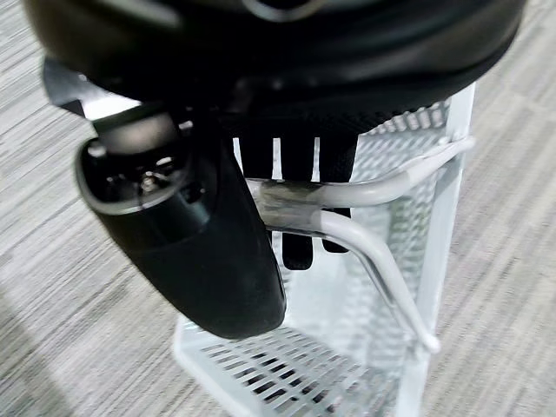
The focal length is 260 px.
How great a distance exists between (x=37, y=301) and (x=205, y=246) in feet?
2.91

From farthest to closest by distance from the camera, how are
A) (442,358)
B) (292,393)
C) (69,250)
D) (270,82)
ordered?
(69,250) → (442,358) → (292,393) → (270,82)

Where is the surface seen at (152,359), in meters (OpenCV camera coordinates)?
(-0.283, 0.322, 0.597)

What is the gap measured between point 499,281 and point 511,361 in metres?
0.16

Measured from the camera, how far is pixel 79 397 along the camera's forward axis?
1.900 feet

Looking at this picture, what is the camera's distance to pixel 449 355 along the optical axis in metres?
0.54

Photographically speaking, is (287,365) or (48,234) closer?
(287,365)

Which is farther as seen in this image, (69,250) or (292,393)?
(69,250)

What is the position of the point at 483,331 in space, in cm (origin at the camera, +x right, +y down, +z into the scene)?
(43.1, 23.9, 54.8)

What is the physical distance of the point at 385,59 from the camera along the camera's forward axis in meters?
0.04

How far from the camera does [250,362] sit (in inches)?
11.88

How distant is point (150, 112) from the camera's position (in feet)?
0.17

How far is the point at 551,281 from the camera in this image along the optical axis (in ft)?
1.86

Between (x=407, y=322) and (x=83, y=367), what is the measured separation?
74.6 cm

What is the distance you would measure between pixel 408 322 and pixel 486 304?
577 mm

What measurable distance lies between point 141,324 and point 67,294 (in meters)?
0.23

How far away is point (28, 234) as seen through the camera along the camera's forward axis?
76.4 centimetres

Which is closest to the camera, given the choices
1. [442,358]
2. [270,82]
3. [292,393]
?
[270,82]

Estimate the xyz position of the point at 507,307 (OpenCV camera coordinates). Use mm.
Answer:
(493, 193, 560)

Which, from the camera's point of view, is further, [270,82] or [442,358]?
[442,358]

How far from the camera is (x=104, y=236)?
737 millimetres

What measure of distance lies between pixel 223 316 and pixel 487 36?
91mm

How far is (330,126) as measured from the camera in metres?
0.08
